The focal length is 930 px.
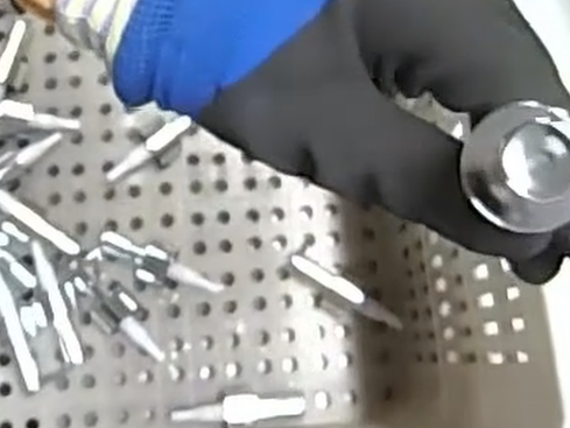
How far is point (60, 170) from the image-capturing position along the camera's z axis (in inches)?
26.42

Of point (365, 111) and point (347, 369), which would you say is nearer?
point (365, 111)

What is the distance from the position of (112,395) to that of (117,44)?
0.421 meters

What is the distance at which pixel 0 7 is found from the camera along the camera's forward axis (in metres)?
0.689

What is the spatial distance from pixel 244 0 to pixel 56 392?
457mm

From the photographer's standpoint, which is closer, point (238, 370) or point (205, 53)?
point (205, 53)

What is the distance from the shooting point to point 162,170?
2.230 feet

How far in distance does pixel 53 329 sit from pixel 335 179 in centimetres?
43.2

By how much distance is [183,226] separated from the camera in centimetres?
67.9

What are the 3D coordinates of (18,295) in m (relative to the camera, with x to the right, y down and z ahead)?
(-0.188, 0.056, 0.654)

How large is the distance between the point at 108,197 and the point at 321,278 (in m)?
0.164

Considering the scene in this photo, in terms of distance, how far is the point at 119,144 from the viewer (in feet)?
2.224

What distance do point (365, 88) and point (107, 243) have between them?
0.432m

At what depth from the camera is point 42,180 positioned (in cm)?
66.8

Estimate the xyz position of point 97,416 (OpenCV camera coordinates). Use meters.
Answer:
(-0.132, 0.139, 0.662)

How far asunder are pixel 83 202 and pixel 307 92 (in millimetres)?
442

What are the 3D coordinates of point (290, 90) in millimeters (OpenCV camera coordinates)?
(1, -35, 260)

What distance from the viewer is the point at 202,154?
2.243 feet

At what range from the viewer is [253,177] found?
27.18 inches

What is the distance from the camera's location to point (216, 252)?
2.228 feet
